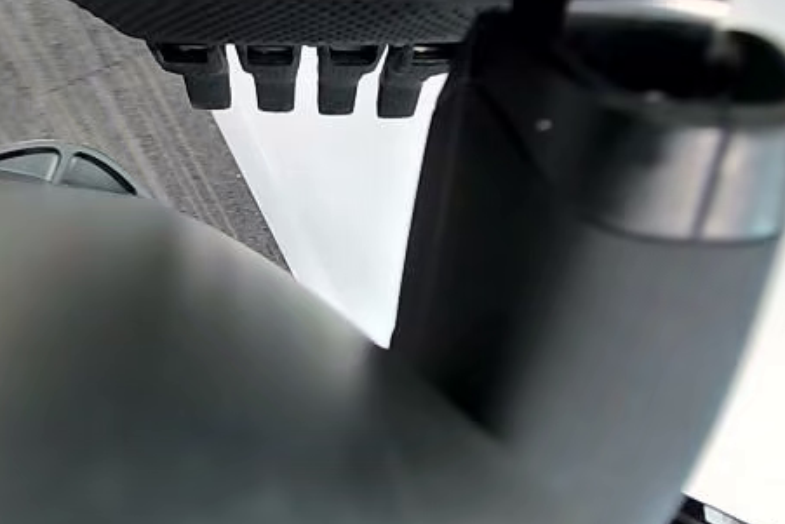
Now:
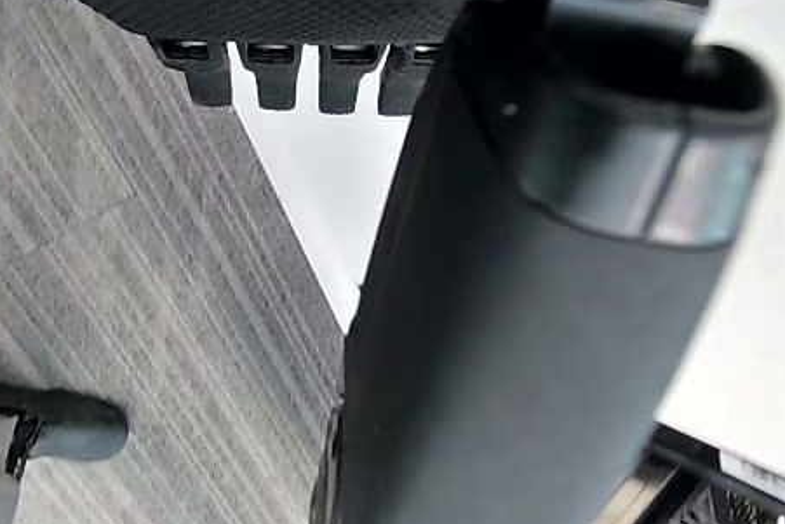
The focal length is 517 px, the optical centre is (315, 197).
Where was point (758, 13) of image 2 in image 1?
hidden
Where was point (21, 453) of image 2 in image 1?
hidden
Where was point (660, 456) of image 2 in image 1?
hidden
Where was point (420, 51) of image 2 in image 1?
on the gripper
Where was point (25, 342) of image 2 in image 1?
hidden
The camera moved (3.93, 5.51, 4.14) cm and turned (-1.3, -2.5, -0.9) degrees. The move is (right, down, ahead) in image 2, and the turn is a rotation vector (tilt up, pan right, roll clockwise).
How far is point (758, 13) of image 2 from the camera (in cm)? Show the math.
Match in image 1: hidden, so can't triangulate
Depth by eye ~ 17.0 cm
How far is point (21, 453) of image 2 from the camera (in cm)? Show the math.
Match in image 1: hidden, so can't triangulate
Depth by eye ~ 49.3 cm
